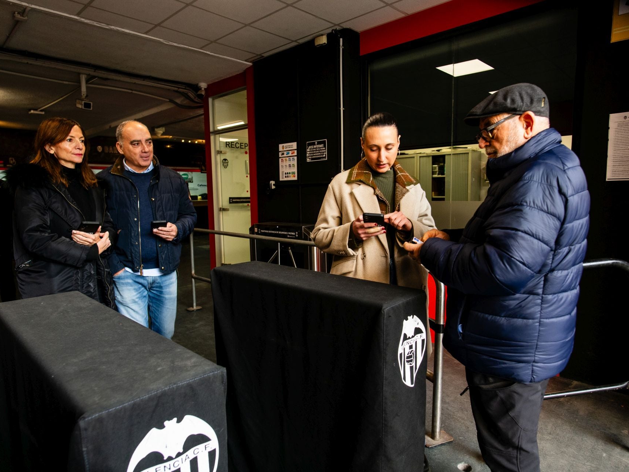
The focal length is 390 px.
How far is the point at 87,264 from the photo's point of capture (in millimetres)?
1829

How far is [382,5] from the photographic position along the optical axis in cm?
328

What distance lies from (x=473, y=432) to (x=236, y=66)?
4.69m

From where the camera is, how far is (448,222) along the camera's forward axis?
11.4ft

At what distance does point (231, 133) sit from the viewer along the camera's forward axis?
19.9 ft

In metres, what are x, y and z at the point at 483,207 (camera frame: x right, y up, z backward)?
(0.51, 0.09, -1.15)

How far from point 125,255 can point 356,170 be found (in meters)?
1.25

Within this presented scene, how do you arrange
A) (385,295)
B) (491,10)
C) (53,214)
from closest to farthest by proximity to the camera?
1. (385,295)
2. (53,214)
3. (491,10)

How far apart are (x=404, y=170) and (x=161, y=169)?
131 cm

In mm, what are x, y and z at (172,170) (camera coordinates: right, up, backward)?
(-780, 360, -2178)

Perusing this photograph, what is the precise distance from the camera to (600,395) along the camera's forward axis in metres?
2.32

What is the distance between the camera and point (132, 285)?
2.01m

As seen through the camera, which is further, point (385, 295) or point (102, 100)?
point (102, 100)

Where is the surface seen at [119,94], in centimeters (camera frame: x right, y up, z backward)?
(-320, 233, -653)

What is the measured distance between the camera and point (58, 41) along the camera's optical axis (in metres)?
4.18

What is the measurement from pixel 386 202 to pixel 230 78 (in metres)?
4.57

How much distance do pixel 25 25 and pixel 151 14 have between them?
1297 mm

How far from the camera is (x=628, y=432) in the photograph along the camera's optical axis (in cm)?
186

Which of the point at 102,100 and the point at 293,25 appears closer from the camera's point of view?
the point at 293,25

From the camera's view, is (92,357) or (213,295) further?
(213,295)

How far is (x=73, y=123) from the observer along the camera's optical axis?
1.83 meters

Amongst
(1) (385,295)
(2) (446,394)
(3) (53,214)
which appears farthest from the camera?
(2) (446,394)

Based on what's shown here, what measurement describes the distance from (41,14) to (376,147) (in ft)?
12.3
